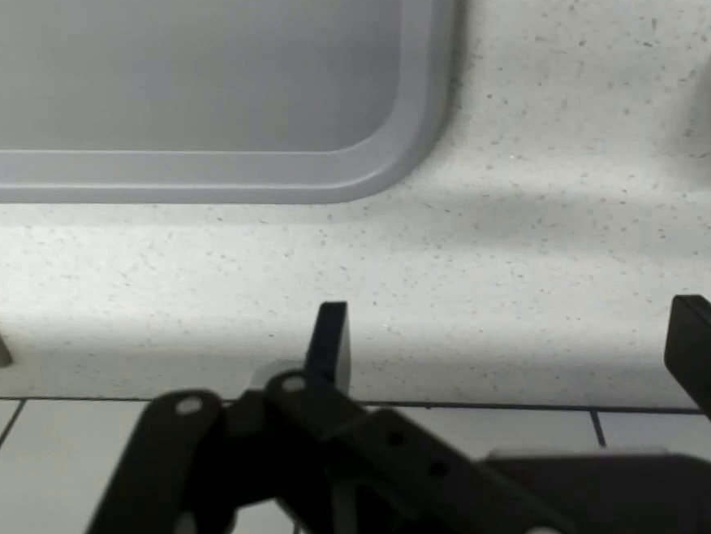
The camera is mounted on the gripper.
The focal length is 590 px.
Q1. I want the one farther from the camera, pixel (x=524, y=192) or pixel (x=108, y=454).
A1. pixel (x=108, y=454)

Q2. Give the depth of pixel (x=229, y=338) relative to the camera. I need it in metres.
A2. That's 0.386 m.

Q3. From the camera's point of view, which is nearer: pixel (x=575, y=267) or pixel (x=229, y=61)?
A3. Closer: pixel (x=229, y=61)

